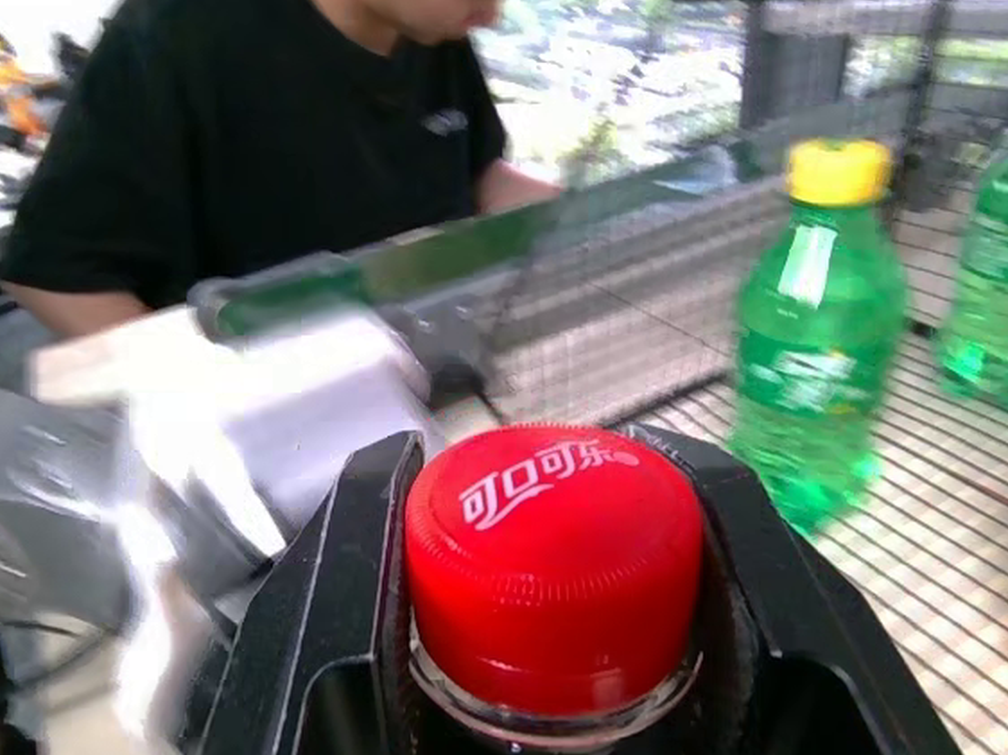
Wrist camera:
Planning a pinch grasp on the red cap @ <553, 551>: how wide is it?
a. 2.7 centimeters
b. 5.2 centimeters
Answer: a
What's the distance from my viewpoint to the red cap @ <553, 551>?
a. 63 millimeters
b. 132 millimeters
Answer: a
